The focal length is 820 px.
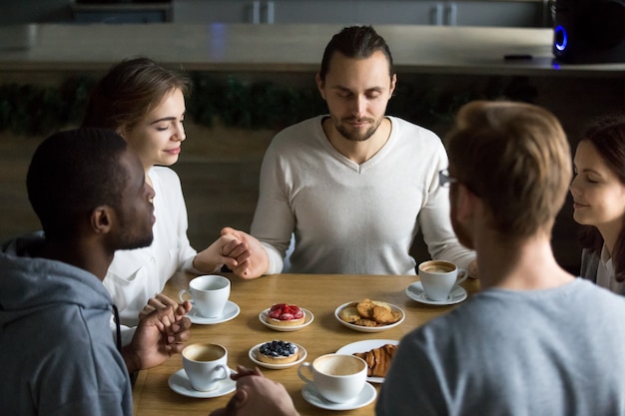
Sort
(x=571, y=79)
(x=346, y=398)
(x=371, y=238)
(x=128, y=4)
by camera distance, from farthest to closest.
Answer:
1. (x=128, y=4)
2. (x=571, y=79)
3. (x=371, y=238)
4. (x=346, y=398)

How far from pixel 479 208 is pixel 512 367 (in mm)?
212

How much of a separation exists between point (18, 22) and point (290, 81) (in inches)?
133

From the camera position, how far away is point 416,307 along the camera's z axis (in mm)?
1916

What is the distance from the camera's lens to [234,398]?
1.41 m

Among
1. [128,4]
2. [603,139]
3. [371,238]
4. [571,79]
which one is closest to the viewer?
[603,139]

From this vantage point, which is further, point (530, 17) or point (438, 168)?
point (530, 17)

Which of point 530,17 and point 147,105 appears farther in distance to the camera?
point 530,17

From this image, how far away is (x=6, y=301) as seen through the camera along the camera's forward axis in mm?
1333

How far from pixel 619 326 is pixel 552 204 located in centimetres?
20

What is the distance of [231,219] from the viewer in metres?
3.70

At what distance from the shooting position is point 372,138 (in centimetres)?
244

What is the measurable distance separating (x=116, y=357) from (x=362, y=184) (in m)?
1.19

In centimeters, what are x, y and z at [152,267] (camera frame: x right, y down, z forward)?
(-41, 15, 207)

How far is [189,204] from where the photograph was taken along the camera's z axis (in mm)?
3682

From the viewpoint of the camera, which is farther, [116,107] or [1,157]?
[1,157]

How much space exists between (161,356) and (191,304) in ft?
0.74

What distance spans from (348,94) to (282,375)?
101cm

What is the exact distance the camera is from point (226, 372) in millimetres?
1525

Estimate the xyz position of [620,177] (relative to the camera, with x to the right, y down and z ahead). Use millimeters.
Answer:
(725, -73, 1920)

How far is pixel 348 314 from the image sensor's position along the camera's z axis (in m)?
1.83

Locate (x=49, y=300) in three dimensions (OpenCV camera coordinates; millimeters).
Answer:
(-426, 150, 1319)

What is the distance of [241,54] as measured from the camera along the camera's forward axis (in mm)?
3703
